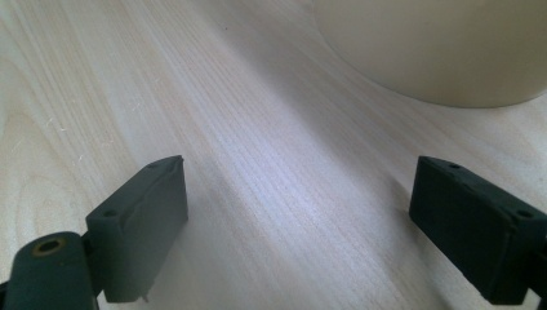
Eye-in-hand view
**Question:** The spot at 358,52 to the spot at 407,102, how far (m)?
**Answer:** 0.032 m

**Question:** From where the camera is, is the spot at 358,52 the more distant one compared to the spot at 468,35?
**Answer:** yes

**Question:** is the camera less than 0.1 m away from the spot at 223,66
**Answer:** no

